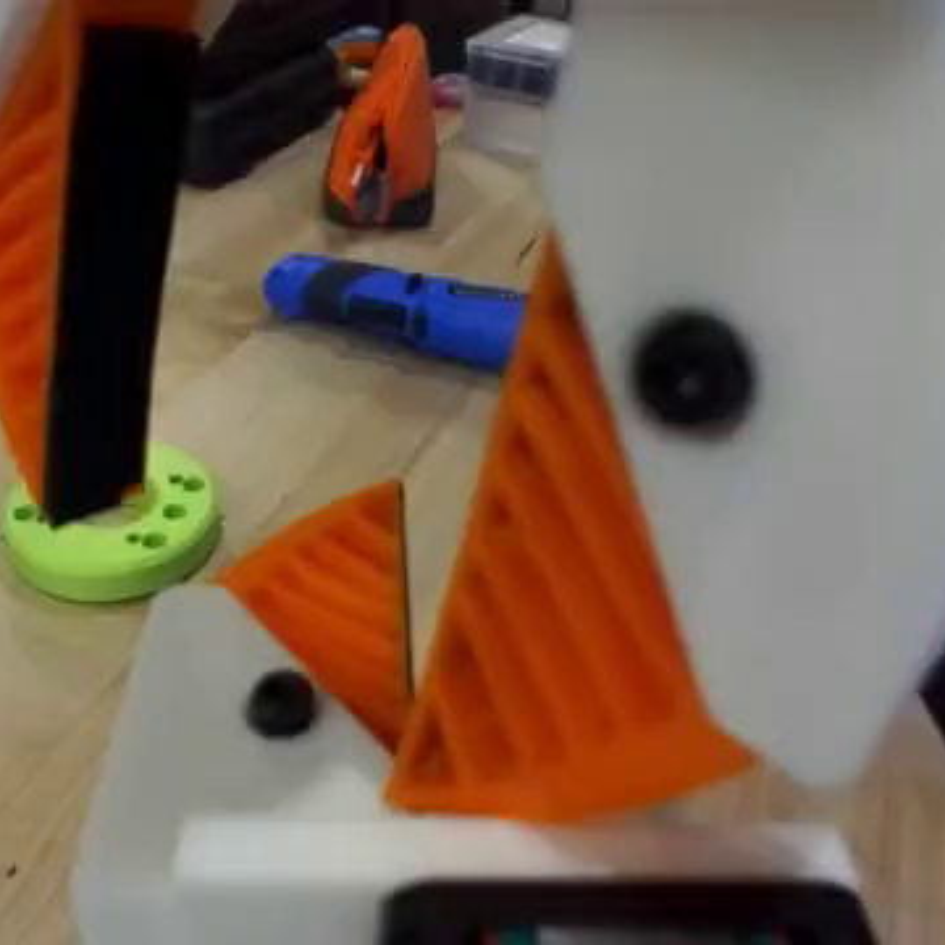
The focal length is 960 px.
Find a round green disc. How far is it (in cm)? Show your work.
Position in the image: (127, 552)
Opposite edges: (15, 561), (213, 500)
Apparent size = sqrt((213 - 15)^2 + (561 - 500)^2) = 207 px
Real size: about 8.2 cm
Distance from the camera = focal length * real size / apparent size = 960 * 8.2 / 207 = 38.0 cm
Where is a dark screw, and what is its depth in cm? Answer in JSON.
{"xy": [284, 704], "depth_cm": 10.9}
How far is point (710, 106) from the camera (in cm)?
7.5
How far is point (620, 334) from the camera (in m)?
0.088
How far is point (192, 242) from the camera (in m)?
0.659
